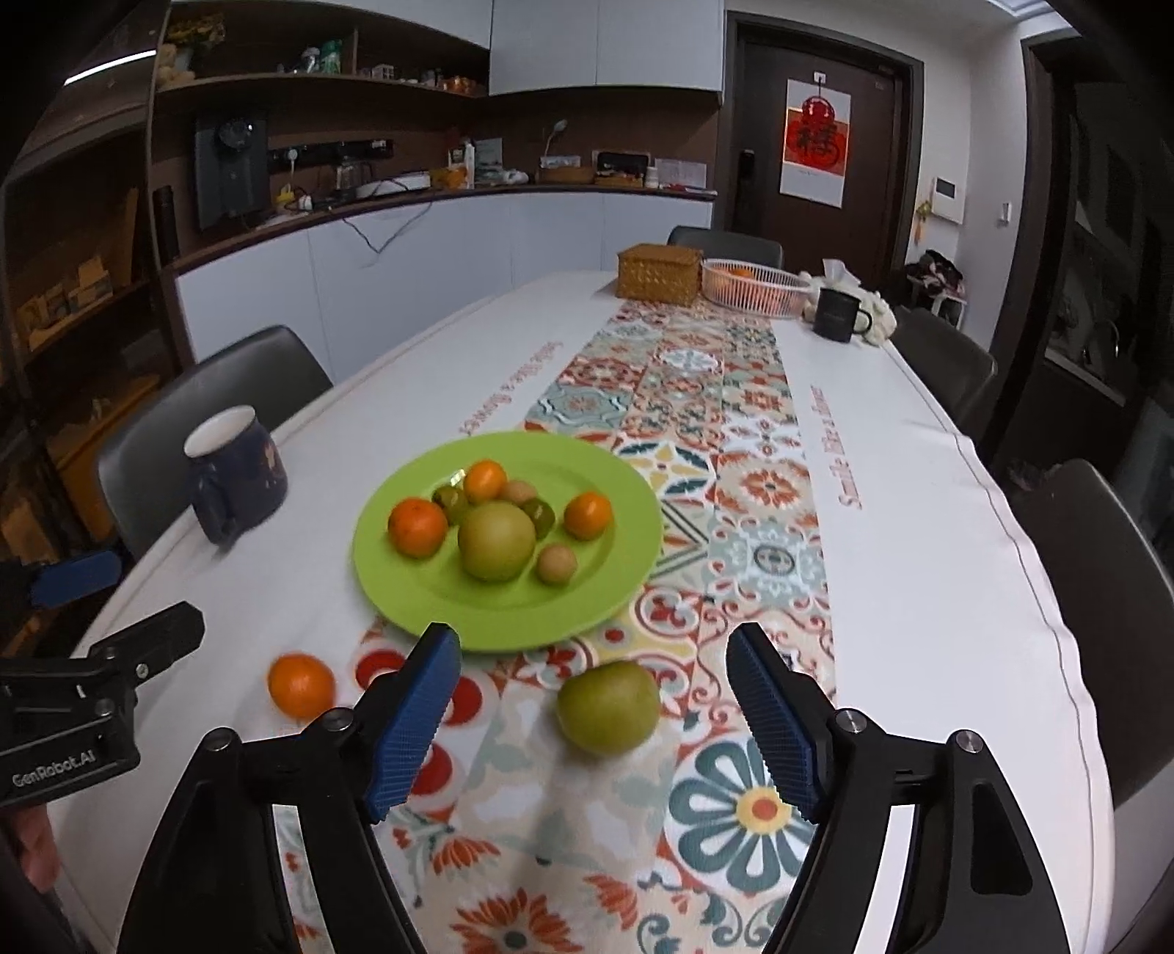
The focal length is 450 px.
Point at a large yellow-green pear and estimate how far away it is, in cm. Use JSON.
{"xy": [497, 541], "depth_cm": 26.5}
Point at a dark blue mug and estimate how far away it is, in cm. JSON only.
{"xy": [233, 474], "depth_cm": 28.4}
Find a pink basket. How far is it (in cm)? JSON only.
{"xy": [756, 287], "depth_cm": 79.0}
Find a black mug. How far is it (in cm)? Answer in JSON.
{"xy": [839, 314], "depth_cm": 73.0}
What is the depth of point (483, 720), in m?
0.22
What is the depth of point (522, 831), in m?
0.17
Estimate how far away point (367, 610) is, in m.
0.27
